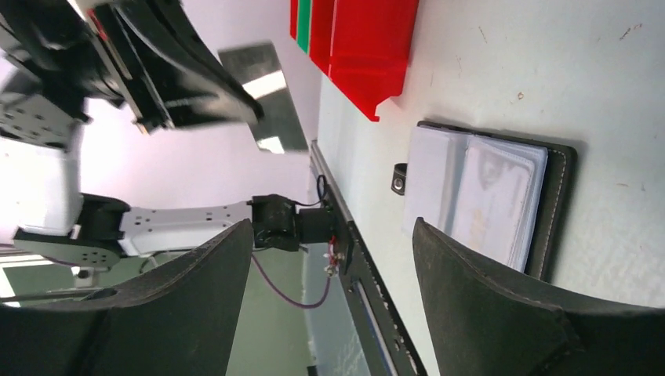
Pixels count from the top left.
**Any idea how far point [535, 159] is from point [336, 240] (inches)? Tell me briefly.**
Straight-line distance, point [535, 159] to point [336, 240]: 17.0 in.

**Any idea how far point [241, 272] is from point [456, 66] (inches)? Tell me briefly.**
Straight-line distance, point [241, 272] to point [456, 66]: 8.4 in.

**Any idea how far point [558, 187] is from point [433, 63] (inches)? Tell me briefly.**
Straight-line distance, point [558, 187] to point [433, 63]: 6.4 in.

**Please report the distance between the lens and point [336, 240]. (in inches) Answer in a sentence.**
The range from the camera to point [336, 240] is 22.7 in.

